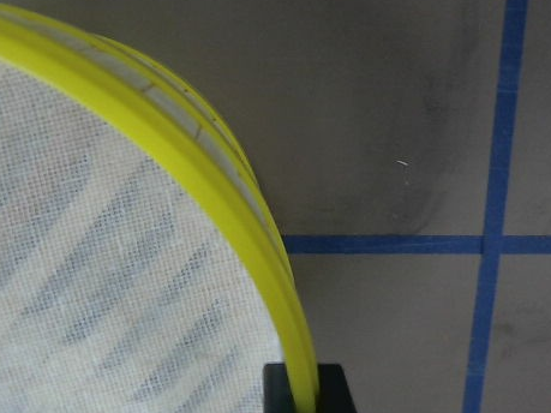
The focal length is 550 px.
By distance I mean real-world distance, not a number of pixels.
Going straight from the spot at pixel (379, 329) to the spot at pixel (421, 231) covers 58 mm.
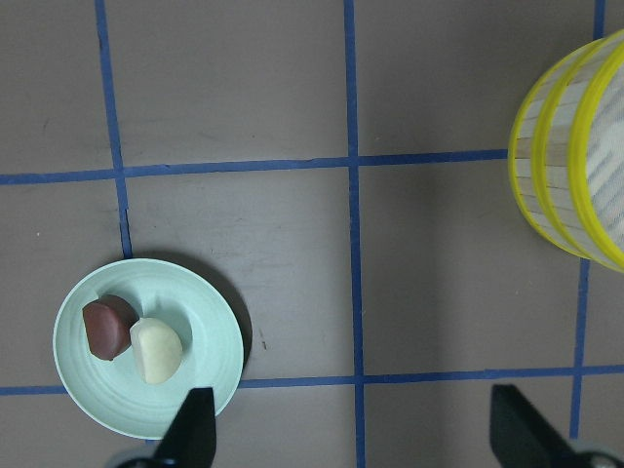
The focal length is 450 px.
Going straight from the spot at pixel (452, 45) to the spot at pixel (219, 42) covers 229 mm.
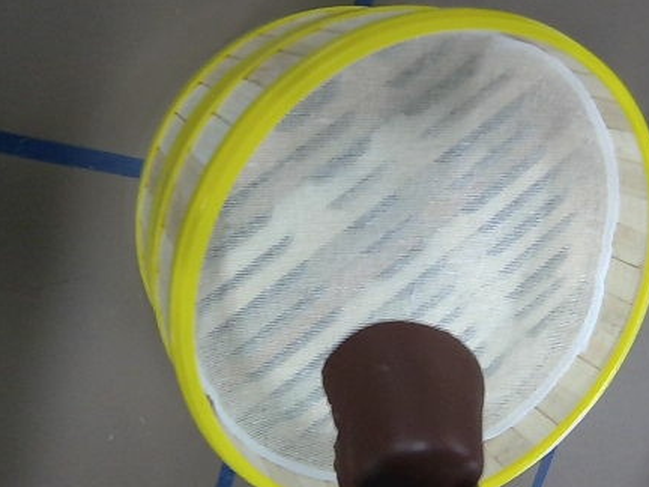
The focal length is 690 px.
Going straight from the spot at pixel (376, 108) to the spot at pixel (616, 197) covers 128 mm.
